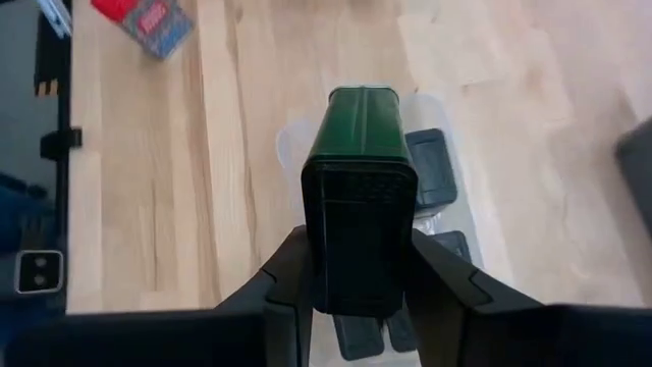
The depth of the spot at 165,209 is 36.7 cm.
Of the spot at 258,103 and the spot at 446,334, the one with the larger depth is the spot at 258,103.
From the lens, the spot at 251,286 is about 6.6 cm away.
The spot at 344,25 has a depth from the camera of 37.5 cm.
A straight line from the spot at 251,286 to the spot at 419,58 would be 34.5 cm long.
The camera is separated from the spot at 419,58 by 35.2 cm.
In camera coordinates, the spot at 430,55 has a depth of 35.0 cm.
